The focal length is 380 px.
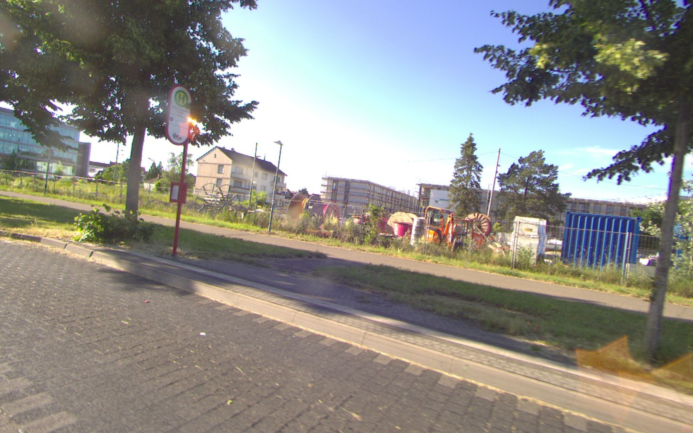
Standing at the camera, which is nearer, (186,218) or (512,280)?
(512,280)

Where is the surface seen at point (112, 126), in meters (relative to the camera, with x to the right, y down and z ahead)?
(-6.37, -2.35, 10.30)

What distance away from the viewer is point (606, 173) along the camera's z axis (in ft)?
18.8

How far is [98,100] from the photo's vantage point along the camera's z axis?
376 inches

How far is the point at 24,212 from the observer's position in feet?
56.5

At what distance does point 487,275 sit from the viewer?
1341cm

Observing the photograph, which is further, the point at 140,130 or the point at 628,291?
the point at 628,291

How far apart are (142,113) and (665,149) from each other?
10216mm

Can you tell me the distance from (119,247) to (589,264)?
53.1 feet

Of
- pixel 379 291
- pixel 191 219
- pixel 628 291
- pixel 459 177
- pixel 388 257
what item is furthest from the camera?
pixel 459 177

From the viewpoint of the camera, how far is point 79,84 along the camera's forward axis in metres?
9.00

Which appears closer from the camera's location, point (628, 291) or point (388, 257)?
point (628, 291)

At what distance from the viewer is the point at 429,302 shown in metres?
6.87

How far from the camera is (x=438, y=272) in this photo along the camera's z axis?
12.9 meters

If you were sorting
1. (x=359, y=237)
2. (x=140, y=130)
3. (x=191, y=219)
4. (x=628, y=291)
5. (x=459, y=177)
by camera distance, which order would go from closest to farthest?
(x=140, y=130), (x=628, y=291), (x=359, y=237), (x=191, y=219), (x=459, y=177)

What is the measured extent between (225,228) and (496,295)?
52.0ft

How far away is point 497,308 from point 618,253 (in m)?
10.3

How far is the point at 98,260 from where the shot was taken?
282 inches

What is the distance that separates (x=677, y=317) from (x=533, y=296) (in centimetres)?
353

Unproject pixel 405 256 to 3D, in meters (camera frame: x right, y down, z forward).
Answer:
(2.42, 1.60, 15.81)

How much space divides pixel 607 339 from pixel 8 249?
1082 centimetres

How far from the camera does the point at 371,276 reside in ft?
29.8

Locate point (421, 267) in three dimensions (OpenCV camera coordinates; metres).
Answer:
(2.67, 1.76, 13.69)
